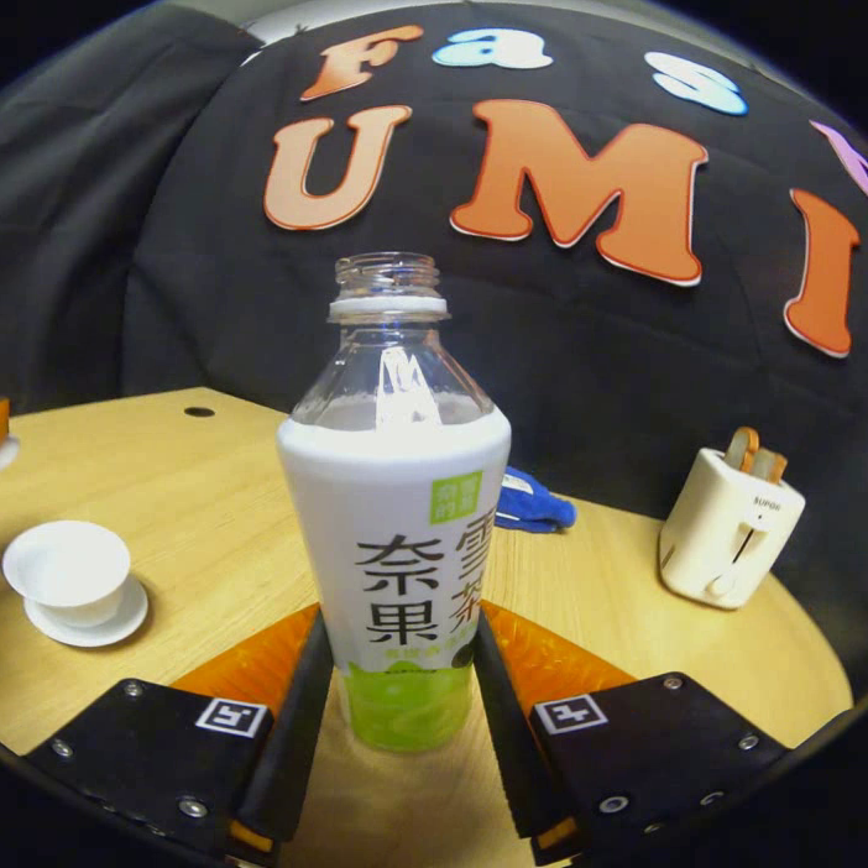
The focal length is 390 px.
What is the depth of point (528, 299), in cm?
43.8
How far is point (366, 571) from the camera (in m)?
0.09
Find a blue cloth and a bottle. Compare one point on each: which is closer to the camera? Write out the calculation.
Blue cloth: at (533, 511), depth: about 42.0 cm
Bottle: at (396, 427), depth: about 8.3 cm
Comparison: 8.3 < 42.0
Closer: bottle
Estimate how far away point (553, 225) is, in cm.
39.1
